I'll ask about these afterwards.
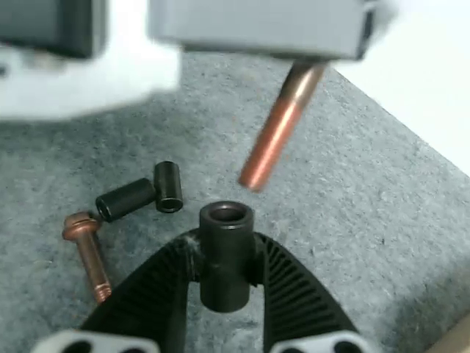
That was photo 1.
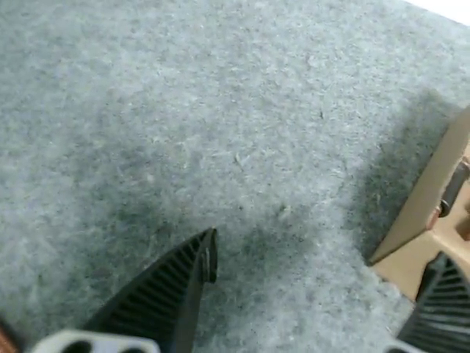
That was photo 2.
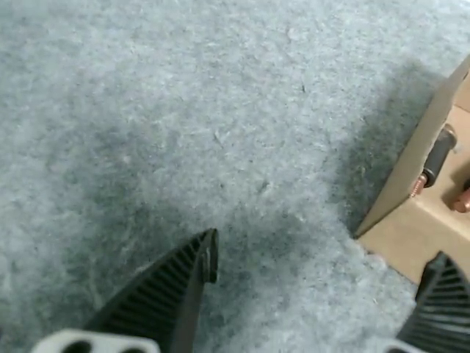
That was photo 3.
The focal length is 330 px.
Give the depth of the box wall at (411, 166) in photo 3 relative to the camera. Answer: roughly 16.4 cm
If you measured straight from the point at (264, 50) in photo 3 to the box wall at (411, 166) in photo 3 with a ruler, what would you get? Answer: roughly 13.8 cm
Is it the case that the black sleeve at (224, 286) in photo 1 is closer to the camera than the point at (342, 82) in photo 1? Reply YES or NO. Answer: YES
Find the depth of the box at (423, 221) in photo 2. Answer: roughly 14.9 cm
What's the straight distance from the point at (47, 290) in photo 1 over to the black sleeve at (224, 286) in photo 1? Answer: roughly 11.4 cm
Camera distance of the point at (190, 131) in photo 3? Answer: roughly 19.7 cm
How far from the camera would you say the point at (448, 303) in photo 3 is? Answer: roughly 8.7 cm
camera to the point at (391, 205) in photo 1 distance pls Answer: roughly 31.8 cm
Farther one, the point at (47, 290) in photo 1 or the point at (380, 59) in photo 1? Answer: the point at (380, 59) in photo 1
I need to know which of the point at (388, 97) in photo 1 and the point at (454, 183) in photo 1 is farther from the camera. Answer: the point at (388, 97) in photo 1
